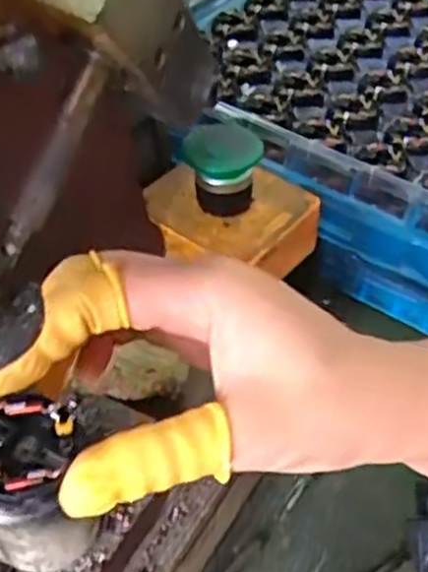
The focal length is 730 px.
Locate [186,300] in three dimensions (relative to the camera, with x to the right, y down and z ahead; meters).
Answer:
(-0.008, 0.005, 0.216)

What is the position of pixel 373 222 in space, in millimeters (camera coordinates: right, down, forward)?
(85, -33, 381)

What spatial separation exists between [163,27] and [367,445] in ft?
0.461

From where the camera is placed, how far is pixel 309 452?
222mm

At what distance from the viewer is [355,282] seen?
1.347ft

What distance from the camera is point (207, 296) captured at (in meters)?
0.216

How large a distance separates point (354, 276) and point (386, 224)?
0.043 meters

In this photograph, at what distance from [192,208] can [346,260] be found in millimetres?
93

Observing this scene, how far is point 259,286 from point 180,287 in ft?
0.086

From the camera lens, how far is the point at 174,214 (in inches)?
14.71

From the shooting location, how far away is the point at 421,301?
15.39 inches

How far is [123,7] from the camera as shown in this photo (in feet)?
0.489

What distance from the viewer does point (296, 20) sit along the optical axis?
516 mm

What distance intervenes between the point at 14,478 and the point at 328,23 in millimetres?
419

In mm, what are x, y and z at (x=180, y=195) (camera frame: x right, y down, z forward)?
(-16, -46, 380)

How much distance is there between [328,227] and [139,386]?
0.153 metres

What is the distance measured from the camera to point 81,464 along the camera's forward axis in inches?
7.75

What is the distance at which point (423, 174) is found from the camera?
15.54 inches
